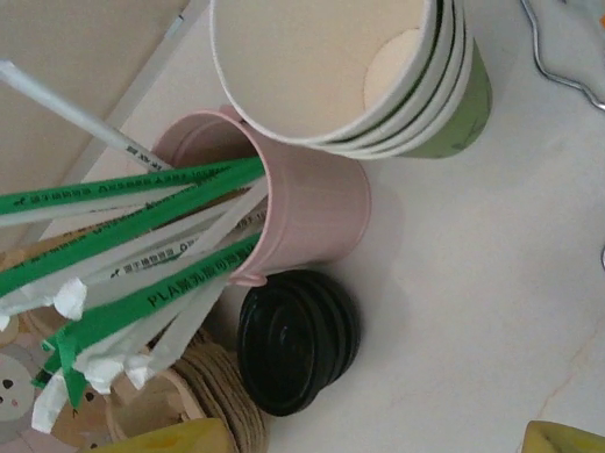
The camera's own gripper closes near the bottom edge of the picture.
Aligning the TCP with the pink cup requires a shift to the left.
Depth-wise, along the approach, the pink cup lies in front of the fingers by 0.194m.
